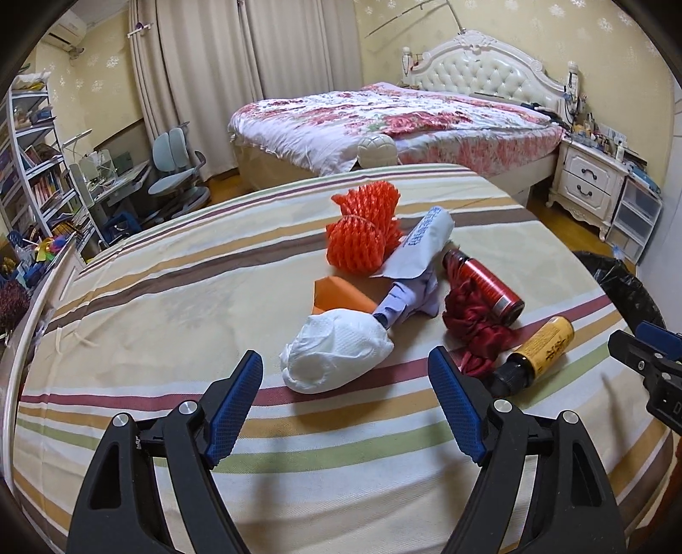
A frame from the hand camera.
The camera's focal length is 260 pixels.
Which of the spot at pixel (224,84) and the spot at pixel (336,129) is the camera farther from?
[A] the spot at pixel (224,84) [B] the spot at pixel (336,129)

[A] the spot at pixel (224,84)

The spot at pixel (429,275) and the spot at pixel (281,109): which of them is farther from the lens?
[A] the spot at pixel (281,109) [B] the spot at pixel (429,275)

[A] the spot at pixel (281,109)

Which sits closer to the camera, the spot at pixel (153,115) or the spot at pixel (493,174), in this frame?
[A] the spot at pixel (493,174) [B] the spot at pixel (153,115)

[A] the spot at pixel (493,174)

Depth reading at the spot at pixel (404,326)?
[A] 32.3 cm [B] 16.5 cm [C] 63.2 cm

[B] 16.5 cm

Between the spot at pixel (493,174) and the spot at pixel (224,84), how far is it?
[A] 712.8 cm [B] 421.8 cm [C] 249.6 cm

[C] 249.6 cm

